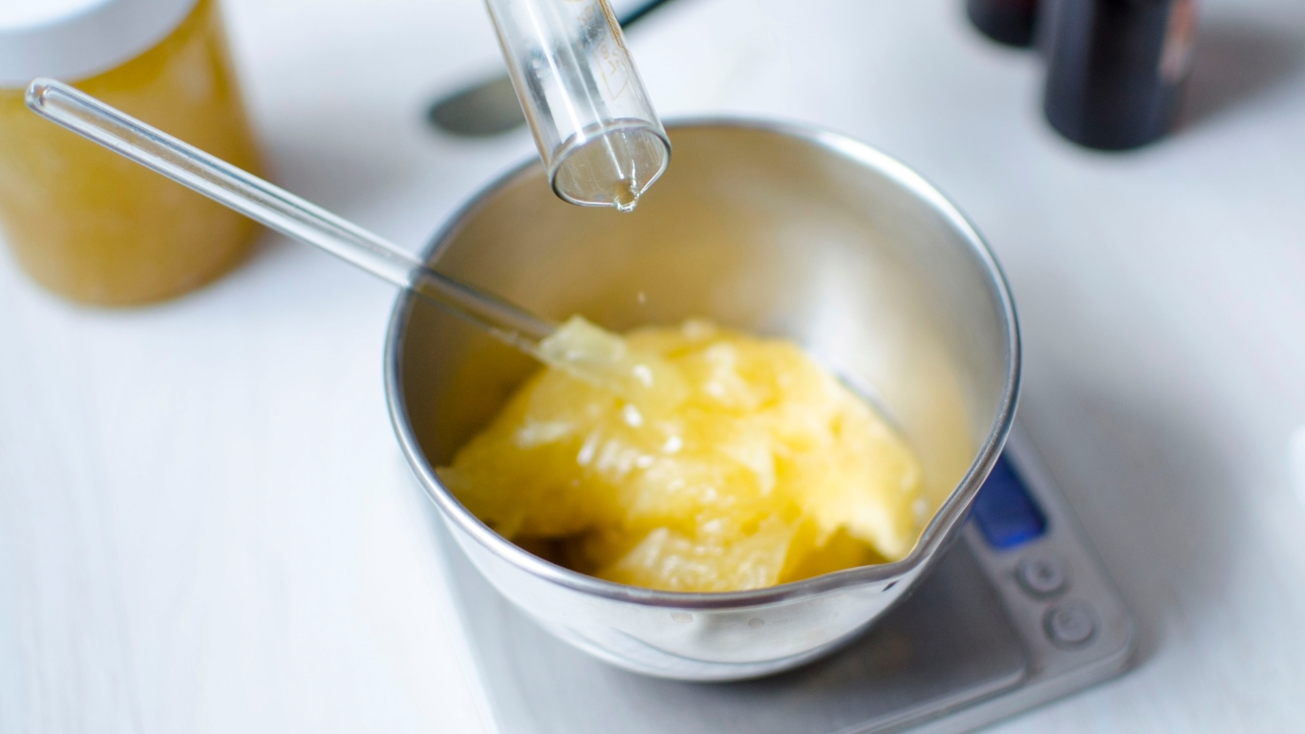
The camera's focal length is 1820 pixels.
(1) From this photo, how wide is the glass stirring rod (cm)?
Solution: 0.7 centimeters
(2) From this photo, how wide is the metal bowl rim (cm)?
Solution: 11.5 centimeters
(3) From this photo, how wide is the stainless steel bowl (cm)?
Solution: 13.8 centimeters
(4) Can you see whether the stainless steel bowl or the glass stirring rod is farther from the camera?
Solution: The stainless steel bowl
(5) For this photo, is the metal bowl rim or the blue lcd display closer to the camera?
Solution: The metal bowl rim
